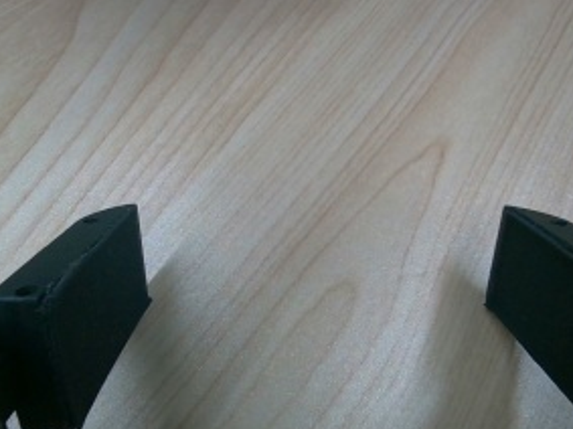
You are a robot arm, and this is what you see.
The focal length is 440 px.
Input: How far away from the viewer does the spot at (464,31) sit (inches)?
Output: About 6 in.
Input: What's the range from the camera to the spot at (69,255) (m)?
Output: Around 0.07 m.
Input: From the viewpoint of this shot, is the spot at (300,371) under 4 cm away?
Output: No.
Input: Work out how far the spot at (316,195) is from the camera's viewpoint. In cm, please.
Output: It's 11 cm away.
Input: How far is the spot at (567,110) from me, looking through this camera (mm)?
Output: About 129 mm from the camera.
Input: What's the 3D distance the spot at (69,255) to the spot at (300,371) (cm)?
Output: Best guess: 5 cm.
